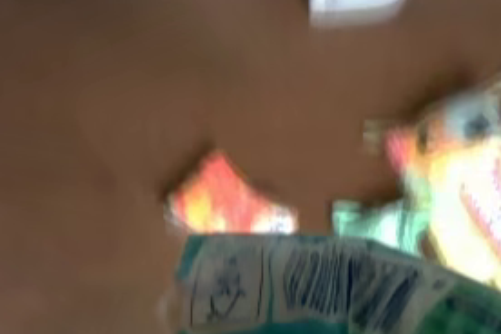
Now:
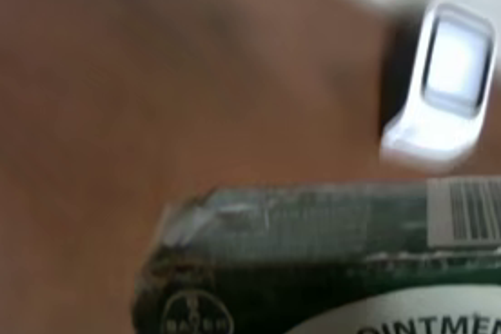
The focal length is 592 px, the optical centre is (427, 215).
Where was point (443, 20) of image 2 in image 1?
out of view
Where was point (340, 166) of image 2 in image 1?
[275, 51]
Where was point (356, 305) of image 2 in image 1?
out of view
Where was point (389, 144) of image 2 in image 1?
[318, 5]
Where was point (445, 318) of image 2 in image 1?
out of view
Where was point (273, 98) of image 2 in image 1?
[167, 1]
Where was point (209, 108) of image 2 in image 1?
[98, 38]
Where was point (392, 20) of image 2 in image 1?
out of view
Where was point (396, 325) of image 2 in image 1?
out of view
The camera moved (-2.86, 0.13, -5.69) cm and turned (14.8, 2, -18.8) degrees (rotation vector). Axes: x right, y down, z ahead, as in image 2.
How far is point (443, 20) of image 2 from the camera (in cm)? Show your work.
Match in image 1: out of view, so can't triangulate
Estimated depth ≈ 53.8 cm
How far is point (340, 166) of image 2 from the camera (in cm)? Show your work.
Match in image 1: (275, 51)
Lens distortion: small
Corrected for the turn = (275, 51) rotated by (-14.8, -2, 18.8) degrees = (295, 163)
Parallax in x = 295 - 340 = -45 px
Pixels from centre = 295 - 427 = -132 px
Depth = (focal length × move right - pixels from centre × move ahead) / parallax = (592 × (-2.86) - (-132) × (-5.69)) / (-45) = (-1693.12 - 751.08) / (-45) = -2444.2 / (-45) = 54.3 cm
